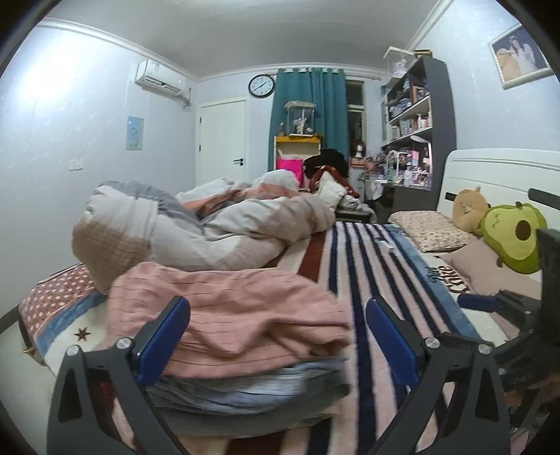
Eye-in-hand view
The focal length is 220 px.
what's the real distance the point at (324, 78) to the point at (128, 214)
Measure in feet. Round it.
approx. 11 ft

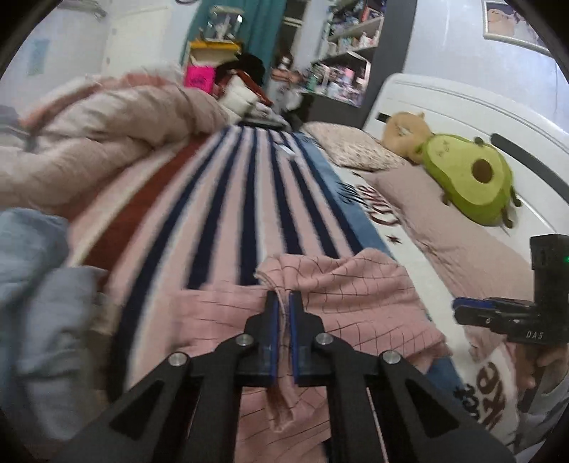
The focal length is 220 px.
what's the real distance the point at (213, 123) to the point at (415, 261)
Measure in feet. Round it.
approx. 3 ft

